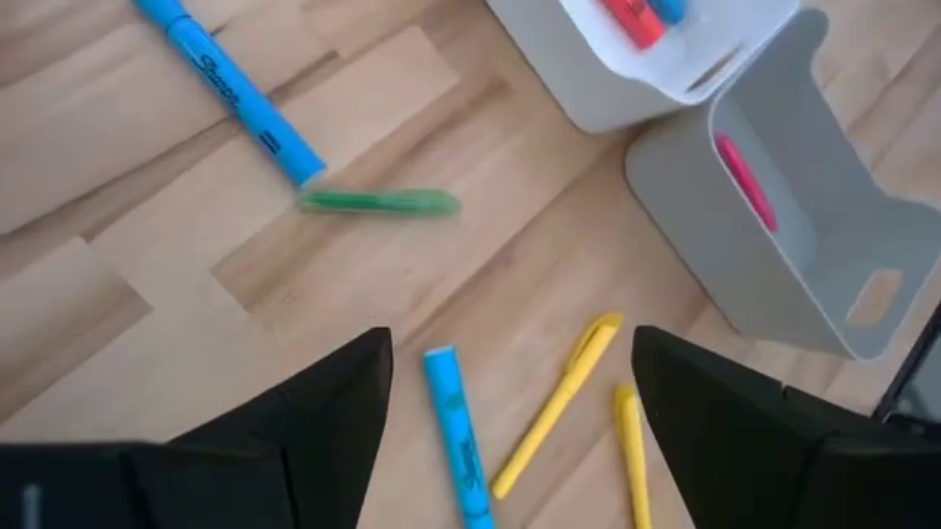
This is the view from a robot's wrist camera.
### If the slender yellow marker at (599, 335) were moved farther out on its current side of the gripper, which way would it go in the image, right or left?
Right

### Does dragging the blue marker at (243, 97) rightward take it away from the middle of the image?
No

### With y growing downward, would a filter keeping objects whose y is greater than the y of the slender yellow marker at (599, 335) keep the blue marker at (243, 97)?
No

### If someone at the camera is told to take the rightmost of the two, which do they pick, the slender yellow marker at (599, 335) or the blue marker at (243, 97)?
The slender yellow marker

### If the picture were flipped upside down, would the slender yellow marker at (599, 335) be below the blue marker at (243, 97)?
No

